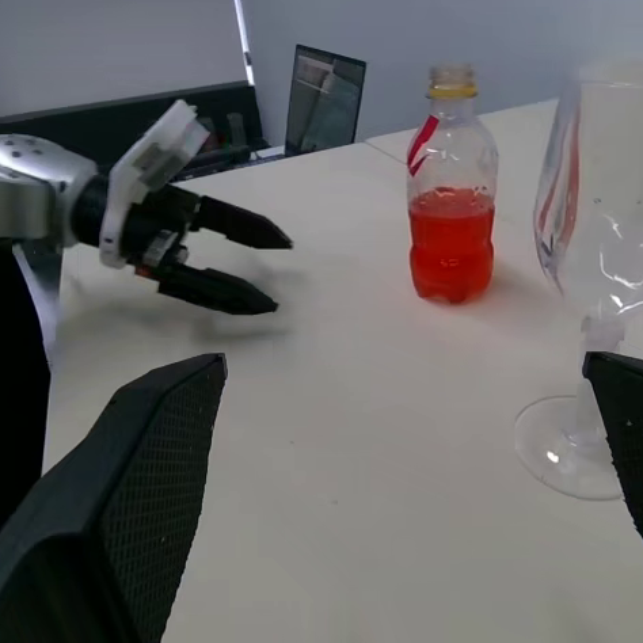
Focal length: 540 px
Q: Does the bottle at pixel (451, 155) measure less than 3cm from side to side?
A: no
